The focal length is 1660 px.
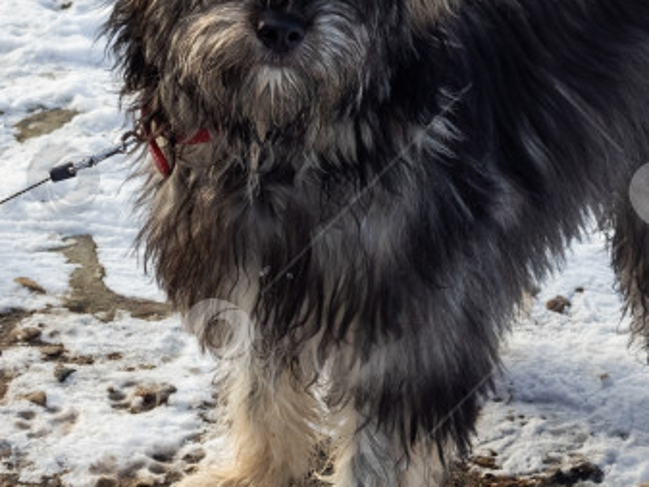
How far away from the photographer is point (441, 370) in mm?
3735

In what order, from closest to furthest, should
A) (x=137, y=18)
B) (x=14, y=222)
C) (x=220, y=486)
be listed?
(x=137, y=18)
(x=220, y=486)
(x=14, y=222)

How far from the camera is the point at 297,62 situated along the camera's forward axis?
10.4 feet

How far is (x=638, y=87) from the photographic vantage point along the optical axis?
3960 millimetres

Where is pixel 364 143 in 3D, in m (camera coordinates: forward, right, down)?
(3.43, 0.08, -0.21)

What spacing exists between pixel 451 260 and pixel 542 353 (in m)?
1.35

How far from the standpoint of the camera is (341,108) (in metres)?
3.31

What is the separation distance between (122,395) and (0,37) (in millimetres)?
2145

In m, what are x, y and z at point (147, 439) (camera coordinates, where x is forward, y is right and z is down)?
(4.54, -0.48, 0.54)

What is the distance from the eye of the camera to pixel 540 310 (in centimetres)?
514

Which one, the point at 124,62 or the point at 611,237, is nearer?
the point at 124,62

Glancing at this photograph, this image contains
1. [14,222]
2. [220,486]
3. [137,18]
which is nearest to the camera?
[137,18]

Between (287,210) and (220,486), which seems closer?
(287,210)

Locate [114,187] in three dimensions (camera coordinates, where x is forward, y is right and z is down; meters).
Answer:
(5.62, -0.71, -0.19)

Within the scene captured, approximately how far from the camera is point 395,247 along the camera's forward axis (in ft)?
11.8

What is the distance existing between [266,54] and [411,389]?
3.12ft

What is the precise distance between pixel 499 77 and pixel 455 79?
0.19 metres

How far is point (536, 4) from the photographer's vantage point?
150 inches

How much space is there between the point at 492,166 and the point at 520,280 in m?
0.36

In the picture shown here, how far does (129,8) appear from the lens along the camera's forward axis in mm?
3442

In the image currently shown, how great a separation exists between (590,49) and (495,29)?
27 cm

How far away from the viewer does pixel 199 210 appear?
3633mm

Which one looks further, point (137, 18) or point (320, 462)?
point (320, 462)
